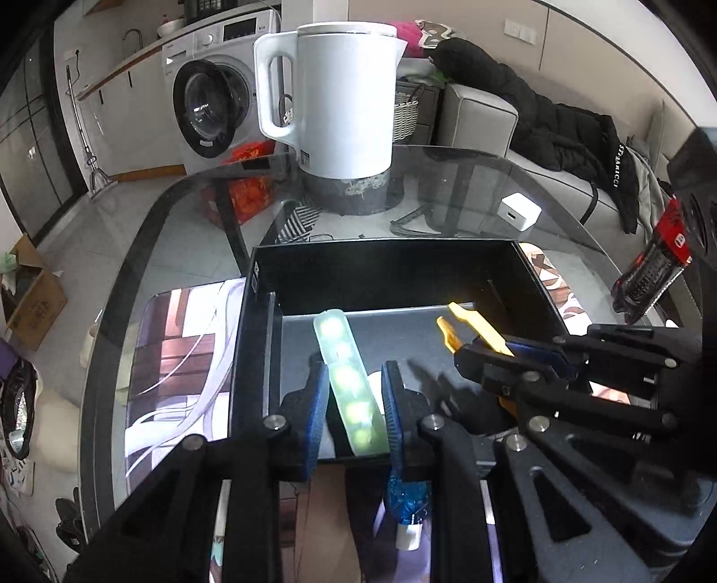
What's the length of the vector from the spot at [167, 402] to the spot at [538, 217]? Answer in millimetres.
~485 millimetres

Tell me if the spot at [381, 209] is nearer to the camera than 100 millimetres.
no

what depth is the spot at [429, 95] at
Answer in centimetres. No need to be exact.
I'd estimate 88 centimetres.

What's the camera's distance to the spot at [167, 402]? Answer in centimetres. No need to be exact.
The camera is 16 centimetres from the spot at [167, 402].

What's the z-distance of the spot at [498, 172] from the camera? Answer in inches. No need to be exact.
17 inches from the camera.

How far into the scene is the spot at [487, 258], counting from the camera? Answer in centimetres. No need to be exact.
The depth is 18 centimetres.

